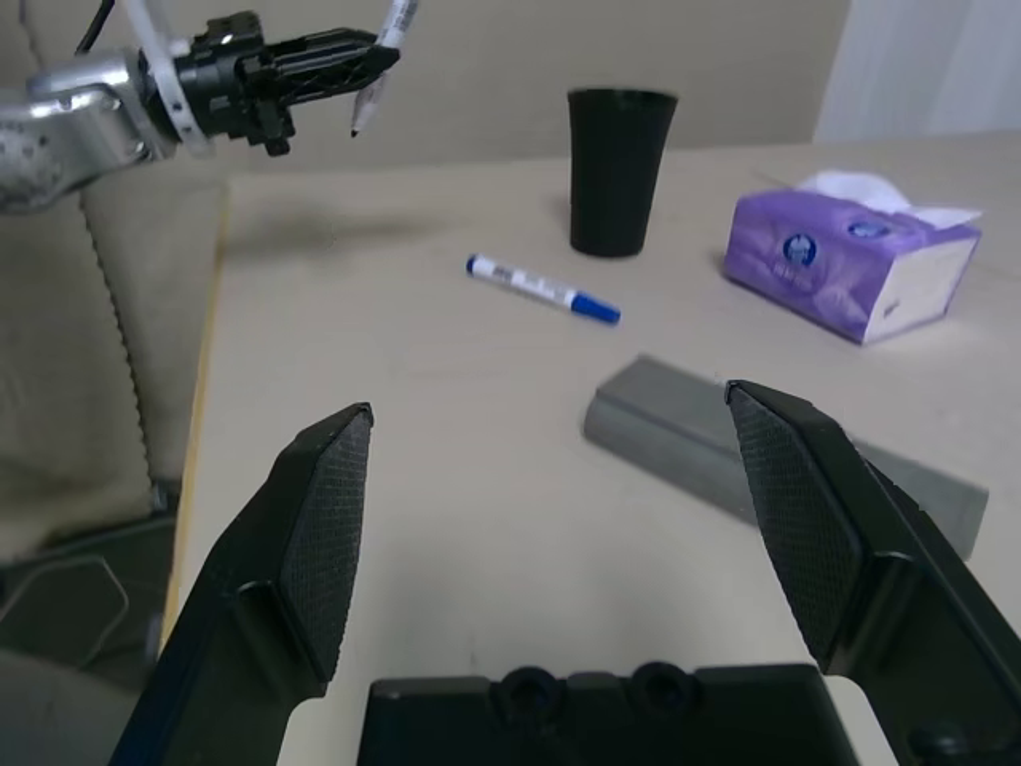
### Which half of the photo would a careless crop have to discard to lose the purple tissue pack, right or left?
right

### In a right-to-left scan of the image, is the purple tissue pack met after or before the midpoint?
before

